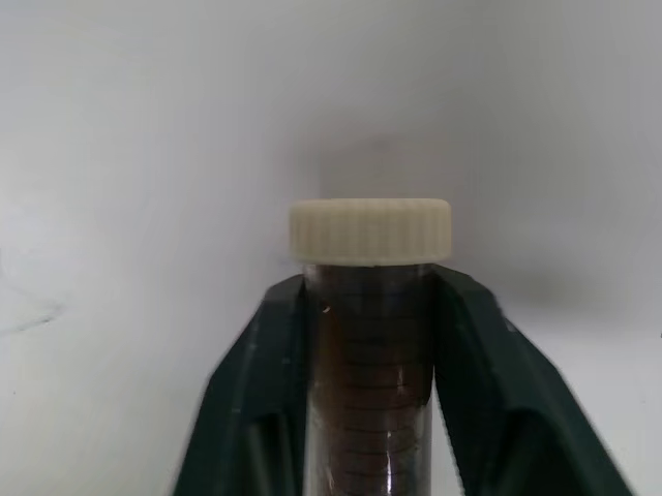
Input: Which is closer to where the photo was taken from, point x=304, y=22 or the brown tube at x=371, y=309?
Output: brown tube at x=371, y=309
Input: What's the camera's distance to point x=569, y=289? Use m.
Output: 0.097
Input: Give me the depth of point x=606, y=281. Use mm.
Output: 97
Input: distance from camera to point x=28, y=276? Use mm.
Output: 116
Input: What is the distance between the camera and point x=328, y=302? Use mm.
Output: 81
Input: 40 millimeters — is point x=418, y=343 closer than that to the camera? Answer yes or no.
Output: no
